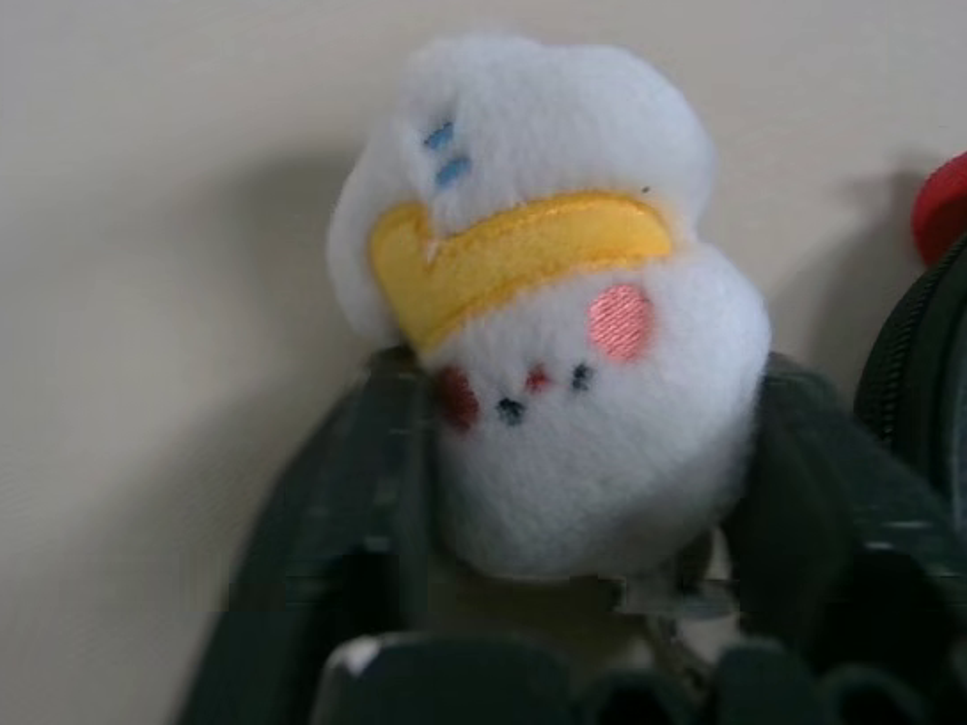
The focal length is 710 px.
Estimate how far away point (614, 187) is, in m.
0.084
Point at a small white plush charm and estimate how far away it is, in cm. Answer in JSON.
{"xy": [515, 238], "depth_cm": 8.2}
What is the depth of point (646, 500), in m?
0.077
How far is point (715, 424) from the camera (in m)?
0.077
